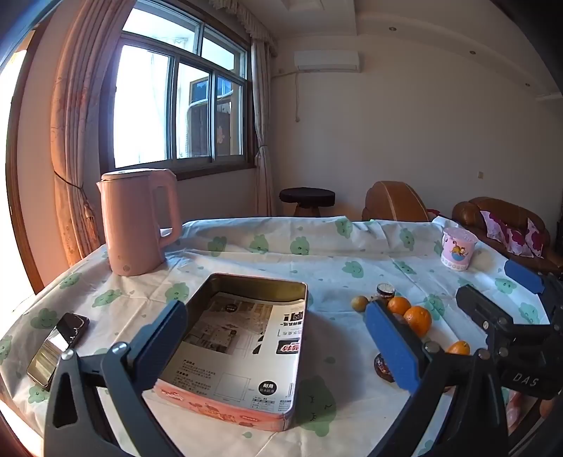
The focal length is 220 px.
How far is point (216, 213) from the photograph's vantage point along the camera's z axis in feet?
6.074

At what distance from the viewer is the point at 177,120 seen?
1332 mm

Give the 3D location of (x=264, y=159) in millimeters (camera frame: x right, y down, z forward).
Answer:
(-124, -929, 2327)

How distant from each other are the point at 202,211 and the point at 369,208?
4.987 feet

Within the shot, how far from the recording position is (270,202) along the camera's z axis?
8.223ft

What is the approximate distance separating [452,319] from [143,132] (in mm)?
1643

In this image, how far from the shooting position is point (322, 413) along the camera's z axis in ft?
0.505

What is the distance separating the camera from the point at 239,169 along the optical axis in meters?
2.114

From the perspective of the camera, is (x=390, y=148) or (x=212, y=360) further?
(x=390, y=148)

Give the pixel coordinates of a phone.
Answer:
[58, 348]

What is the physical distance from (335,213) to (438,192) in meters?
1.390

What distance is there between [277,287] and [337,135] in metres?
2.456

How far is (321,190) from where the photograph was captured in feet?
7.554

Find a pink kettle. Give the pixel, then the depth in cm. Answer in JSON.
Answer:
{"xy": [137, 221], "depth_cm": 36.9}

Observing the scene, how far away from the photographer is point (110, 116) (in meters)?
0.744

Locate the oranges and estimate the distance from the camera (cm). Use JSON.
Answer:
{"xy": [419, 320], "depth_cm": 22.6}

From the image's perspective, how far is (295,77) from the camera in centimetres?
212.0

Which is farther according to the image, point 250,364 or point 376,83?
point 376,83

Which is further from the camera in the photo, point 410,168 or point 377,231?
point 410,168

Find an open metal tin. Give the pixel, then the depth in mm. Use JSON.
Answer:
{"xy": [257, 280], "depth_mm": 313}

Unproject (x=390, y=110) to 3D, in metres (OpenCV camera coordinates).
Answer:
(1.351, -1.532, 1.917)
